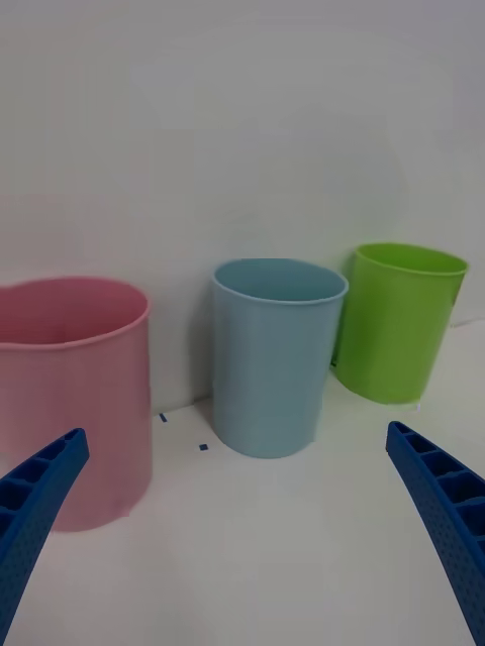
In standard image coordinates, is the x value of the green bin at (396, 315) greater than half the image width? yes
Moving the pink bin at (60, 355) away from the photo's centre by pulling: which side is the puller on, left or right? left
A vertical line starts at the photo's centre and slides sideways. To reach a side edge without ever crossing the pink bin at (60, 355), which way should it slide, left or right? right
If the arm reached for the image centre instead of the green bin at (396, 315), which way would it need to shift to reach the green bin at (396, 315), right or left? right
